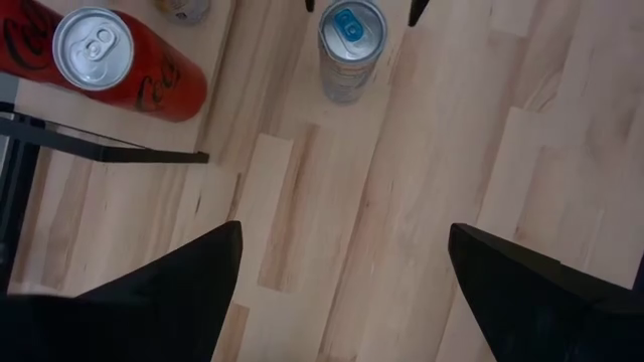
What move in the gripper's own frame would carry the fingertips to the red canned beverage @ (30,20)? Left by 22.7 cm; up by 8.7 cm; forward by 16.8 cm
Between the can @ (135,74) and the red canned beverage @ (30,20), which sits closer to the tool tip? The can
